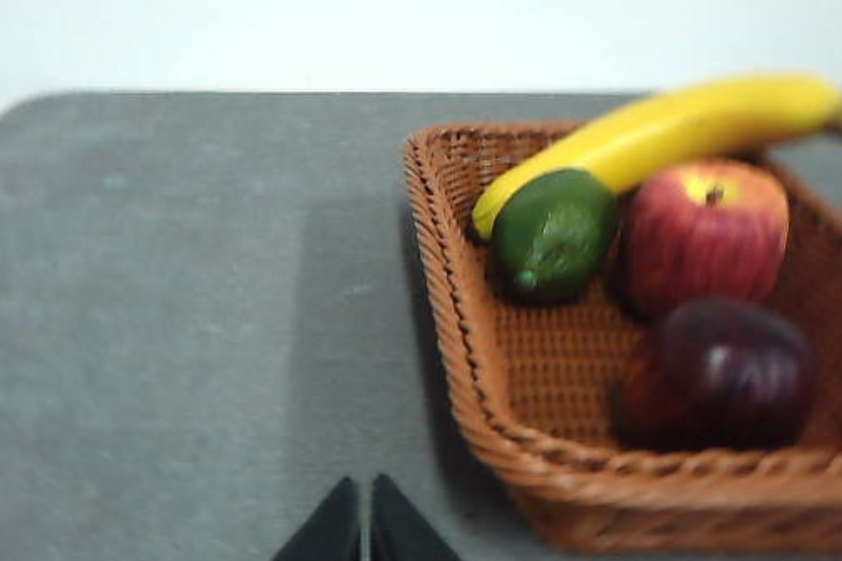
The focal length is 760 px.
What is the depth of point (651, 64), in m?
0.709
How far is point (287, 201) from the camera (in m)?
0.500
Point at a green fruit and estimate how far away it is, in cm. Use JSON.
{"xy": [556, 231], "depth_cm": 34.8}
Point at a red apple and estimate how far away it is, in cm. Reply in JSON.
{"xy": [704, 232], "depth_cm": 31.6}
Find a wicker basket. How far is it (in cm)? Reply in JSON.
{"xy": [532, 373], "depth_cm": 32.5}
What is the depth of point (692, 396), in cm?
25.5
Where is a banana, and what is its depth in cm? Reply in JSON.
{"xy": [732, 114], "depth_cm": 38.7}
